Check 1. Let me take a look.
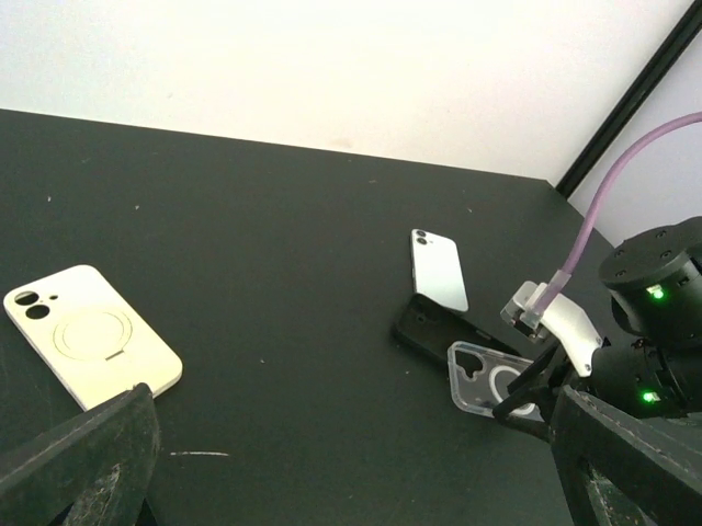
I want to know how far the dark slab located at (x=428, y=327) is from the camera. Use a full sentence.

The distance from the camera to the dark slab located at (x=428, y=327) is 0.493 m.

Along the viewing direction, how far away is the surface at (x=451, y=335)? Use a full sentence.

Measured from the camera, the surface at (x=451, y=335) is 0.494 m away.

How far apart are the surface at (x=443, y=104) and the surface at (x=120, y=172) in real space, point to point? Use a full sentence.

The actual distance between the surface at (x=443, y=104) and the surface at (x=120, y=172) is close to 0.520 m.

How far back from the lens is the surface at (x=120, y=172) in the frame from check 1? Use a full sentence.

The surface at (x=120, y=172) in the frame from check 1 has a depth from the camera of 0.522 m.

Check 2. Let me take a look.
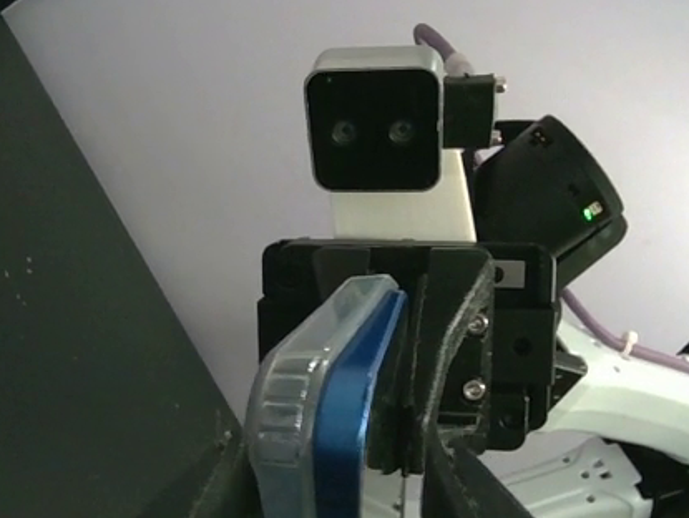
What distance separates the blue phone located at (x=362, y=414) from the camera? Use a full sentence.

The distance between the camera and the blue phone located at (x=362, y=414) comes out to 0.087 m.

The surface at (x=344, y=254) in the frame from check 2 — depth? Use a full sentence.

The camera is separated from the surface at (x=344, y=254) in the frame from check 2 by 0.204 m.

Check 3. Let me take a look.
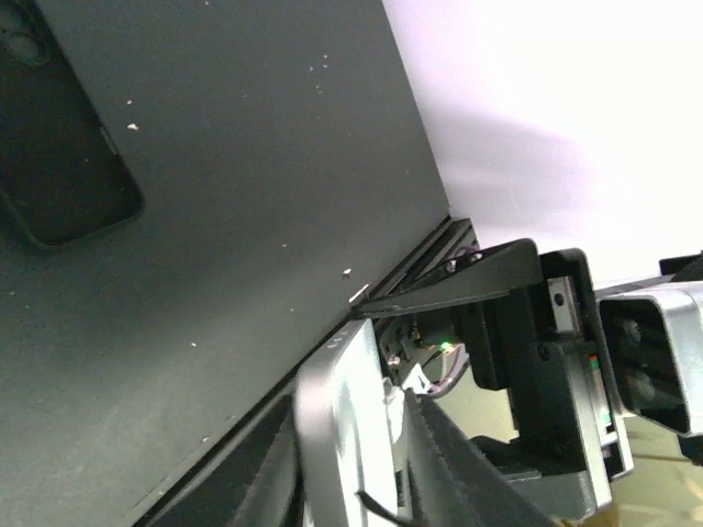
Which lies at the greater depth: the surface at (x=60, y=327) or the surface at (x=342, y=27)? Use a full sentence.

Comparing the surface at (x=60, y=327) with the surface at (x=342, y=27), the object at greater depth is the surface at (x=342, y=27).

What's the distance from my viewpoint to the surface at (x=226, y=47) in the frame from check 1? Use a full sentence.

As far as I can tell, the surface at (x=226, y=47) in the frame from check 1 is 0.571 m from the camera.

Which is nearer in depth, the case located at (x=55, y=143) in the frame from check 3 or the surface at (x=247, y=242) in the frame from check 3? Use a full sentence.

The nearer to the camera, of the case located at (x=55, y=143) in the frame from check 3 and the surface at (x=247, y=242) in the frame from check 3, is the case located at (x=55, y=143) in the frame from check 3.

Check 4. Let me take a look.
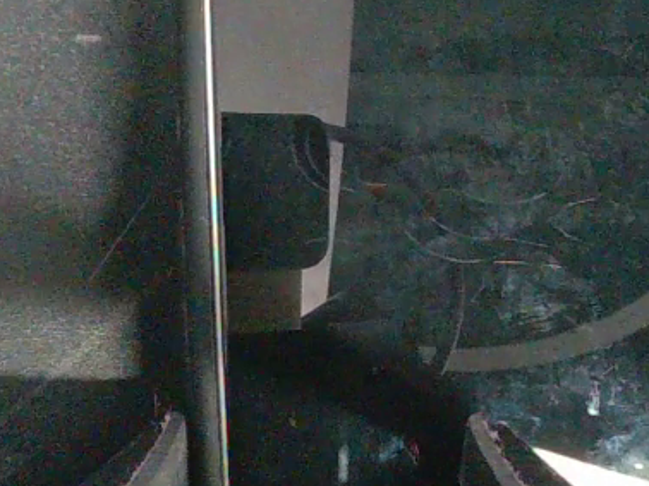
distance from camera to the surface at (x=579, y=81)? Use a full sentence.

The camera sees the surface at (x=579, y=81) at a depth of 0.106 m.

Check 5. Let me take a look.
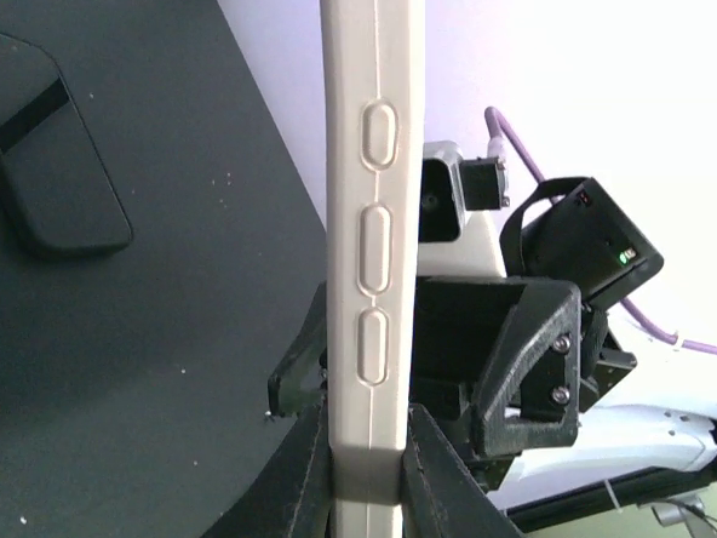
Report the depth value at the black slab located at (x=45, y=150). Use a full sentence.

The black slab located at (x=45, y=150) is at a depth of 0.284 m.

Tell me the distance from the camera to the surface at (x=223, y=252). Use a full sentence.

From where the picture was taken, the surface at (x=223, y=252) is about 0.436 m away.

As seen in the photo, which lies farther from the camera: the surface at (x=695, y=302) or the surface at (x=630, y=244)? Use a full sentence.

Comparing the surface at (x=630, y=244) and the surface at (x=695, y=302), the more distant object is the surface at (x=695, y=302).

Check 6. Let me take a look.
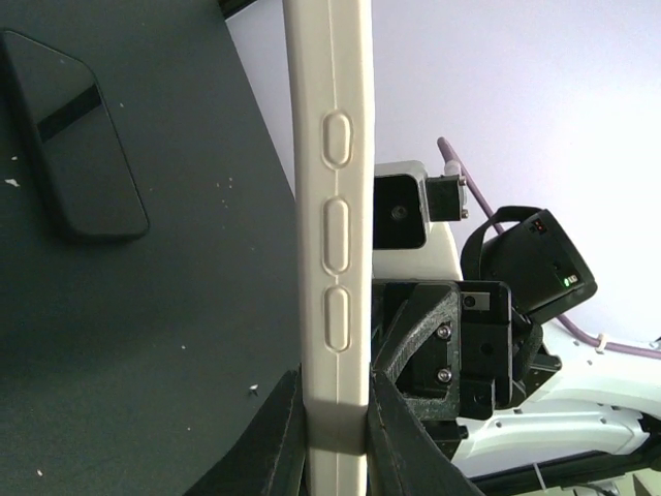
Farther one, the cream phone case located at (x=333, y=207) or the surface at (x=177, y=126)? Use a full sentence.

Between the cream phone case located at (x=333, y=207) and the surface at (x=177, y=126), the more distant from the lens is the surface at (x=177, y=126).

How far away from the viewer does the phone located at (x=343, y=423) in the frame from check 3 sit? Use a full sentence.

As far as I can tell, the phone located at (x=343, y=423) in the frame from check 3 is 0.090 m from the camera.

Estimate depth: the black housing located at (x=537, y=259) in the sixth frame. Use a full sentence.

The distance between the camera and the black housing located at (x=537, y=259) in the sixth frame comes out to 0.258 m.

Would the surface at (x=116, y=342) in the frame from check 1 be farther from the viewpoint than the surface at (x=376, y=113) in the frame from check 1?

nope

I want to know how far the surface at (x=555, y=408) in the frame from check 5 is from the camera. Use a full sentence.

Seen from the camera, the surface at (x=555, y=408) in the frame from check 5 lies at a depth of 0.186 m.

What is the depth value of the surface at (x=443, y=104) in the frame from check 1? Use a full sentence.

The surface at (x=443, y=104) in the frame from check 1 sits 0.743 m from the camera.

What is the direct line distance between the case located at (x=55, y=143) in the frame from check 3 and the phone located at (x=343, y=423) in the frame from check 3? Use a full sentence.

From the case located at (x=55, y=143) in the frame from check 3 to the phone located at (x=343, y=423) in the frame from check 3 it is 0.270 m.

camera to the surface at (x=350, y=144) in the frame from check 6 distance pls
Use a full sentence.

The surface at (x=350, y=144) in the frame from check 6 is at a depth of 0.060 m.

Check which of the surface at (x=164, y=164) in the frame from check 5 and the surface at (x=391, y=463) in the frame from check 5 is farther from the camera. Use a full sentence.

In terms of distance to the camera, between the surface at (x=164, y=164) in the frame from check 5 and the surface at (x=391, y=463) in the frame from check 5 the larger belongs to the surface at (x=164, y=164) in the frame from check 5.

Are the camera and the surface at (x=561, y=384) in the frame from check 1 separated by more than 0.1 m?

yep

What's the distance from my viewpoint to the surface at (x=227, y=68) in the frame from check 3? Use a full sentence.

As far as I can tell, the surface at (x=227, y=68) in the frame from check 3 is 0.383 m from the camera.

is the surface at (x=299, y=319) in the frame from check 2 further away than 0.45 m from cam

nope

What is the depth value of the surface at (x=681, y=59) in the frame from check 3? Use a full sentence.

The surface at (x=681, y=59) in the frame from check 3 is at a depth of 0.569 m.

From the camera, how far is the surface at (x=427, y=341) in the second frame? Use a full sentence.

The camera sees the surface at (x=427, y=341) in the second frame at a depth of 0.163 m.

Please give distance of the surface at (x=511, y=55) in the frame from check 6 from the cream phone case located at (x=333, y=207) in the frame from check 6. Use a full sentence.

The distance from the surface at (x=511, y=55) in the frame from check 6 to the cream phone case located at (x=333, y=207) in the frame from check 6 is 0.762 m.

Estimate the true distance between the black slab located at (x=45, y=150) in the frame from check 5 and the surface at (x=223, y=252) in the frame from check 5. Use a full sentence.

The 3D distance between the black slab located at (x=45, y=150) in the frame from check 5 and the surface at (x=223, y=252) in the frame from check 5 comes to 0.175 m.

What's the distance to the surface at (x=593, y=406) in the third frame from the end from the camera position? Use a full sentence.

The distance between the camera and the surface at (x=593, y=406) in the third frame from the end comes out to 0.113 m.

